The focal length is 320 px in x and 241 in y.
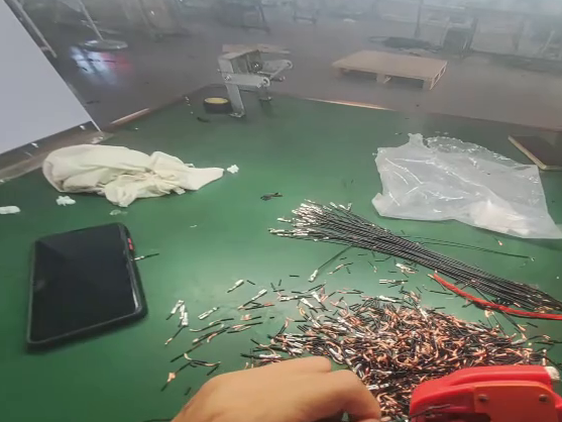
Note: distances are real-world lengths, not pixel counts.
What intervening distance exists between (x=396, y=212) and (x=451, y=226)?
7.8cm

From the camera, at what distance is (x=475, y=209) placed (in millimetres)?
388

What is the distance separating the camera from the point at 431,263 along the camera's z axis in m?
0.326

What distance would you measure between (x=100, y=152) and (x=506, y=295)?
523 mm

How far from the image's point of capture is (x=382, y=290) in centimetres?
30.7

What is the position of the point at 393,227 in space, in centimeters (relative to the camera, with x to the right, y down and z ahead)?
(14.1, 2.6, 39.1)

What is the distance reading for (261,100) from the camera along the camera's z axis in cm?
84.5

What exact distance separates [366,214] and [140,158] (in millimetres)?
308

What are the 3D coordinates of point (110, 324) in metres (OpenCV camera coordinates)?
(-0.141, 0.134, 0.323)

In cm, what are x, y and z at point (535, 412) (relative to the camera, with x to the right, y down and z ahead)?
(10.4, 11.4, 9.8)

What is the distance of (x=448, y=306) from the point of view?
0.274m

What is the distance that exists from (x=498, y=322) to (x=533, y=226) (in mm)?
180

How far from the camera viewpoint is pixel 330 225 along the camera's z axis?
40.5cm

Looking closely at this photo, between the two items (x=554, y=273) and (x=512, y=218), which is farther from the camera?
(x=512, y=218)

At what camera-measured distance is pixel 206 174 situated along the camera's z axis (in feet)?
1.751

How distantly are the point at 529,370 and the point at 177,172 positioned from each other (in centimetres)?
50.6

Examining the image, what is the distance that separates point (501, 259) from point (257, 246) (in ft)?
0.951

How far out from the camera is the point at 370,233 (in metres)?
0.381

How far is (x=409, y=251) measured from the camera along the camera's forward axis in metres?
0.346
